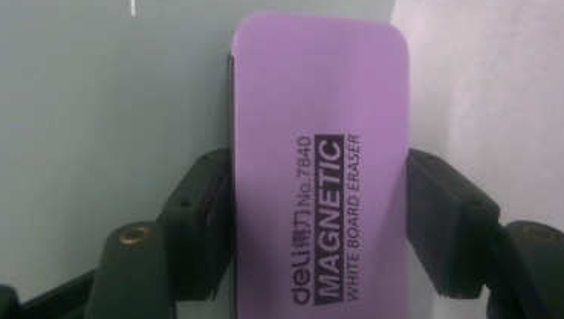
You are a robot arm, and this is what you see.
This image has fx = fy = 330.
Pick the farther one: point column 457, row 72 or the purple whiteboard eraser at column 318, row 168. point column 457, row 72
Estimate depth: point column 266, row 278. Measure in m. 0.076
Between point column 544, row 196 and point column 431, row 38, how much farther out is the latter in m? 0.040
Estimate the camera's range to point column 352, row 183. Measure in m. 0.081
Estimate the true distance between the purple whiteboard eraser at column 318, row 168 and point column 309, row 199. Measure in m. 0.008
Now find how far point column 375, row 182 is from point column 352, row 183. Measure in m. 0.006
